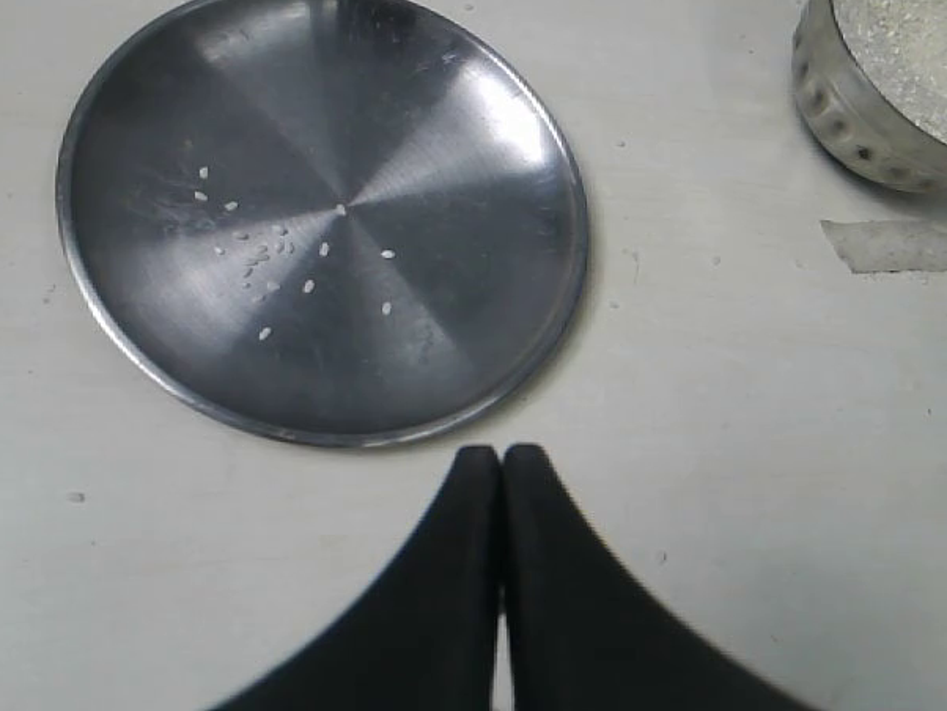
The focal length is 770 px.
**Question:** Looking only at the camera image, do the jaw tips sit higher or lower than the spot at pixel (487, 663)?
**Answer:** higher

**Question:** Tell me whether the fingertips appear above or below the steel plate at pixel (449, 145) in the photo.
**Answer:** below

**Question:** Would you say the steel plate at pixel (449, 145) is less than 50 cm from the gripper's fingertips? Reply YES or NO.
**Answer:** YES

